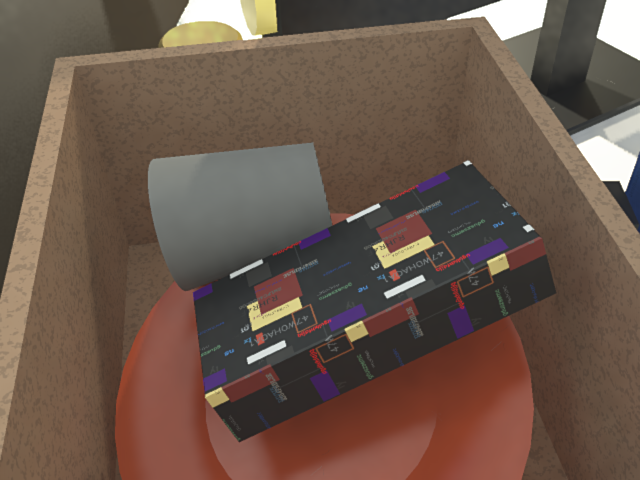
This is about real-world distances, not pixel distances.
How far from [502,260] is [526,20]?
24.38 inches

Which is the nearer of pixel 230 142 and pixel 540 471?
pixel 540 471

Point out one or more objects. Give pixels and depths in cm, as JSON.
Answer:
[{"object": "cup", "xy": [234, 208], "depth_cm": 37.7}]

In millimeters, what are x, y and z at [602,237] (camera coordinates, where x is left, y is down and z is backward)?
(-139, -1, -345)

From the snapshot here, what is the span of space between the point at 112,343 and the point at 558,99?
1.626ft

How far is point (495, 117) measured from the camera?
46.8cm

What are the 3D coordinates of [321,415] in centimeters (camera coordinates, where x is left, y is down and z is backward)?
(-0.1, 9.9, -39.6)

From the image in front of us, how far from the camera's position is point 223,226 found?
0.378 metres

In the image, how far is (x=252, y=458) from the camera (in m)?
0.388

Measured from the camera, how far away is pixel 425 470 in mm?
372

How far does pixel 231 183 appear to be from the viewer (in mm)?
380

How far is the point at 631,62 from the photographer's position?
75.6 centimetres

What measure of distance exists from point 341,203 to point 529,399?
10.13 inches

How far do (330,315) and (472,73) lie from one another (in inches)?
9.86

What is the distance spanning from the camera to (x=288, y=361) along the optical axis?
32.6 cm

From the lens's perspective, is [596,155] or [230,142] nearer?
[230,142]

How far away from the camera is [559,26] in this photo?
2.172ft

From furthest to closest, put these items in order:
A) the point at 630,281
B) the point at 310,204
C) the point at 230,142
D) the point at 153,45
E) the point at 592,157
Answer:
the point at 153,45 > the point at 592,157 > the point at 230,142 > the point at 310,204 > the point at 630,281
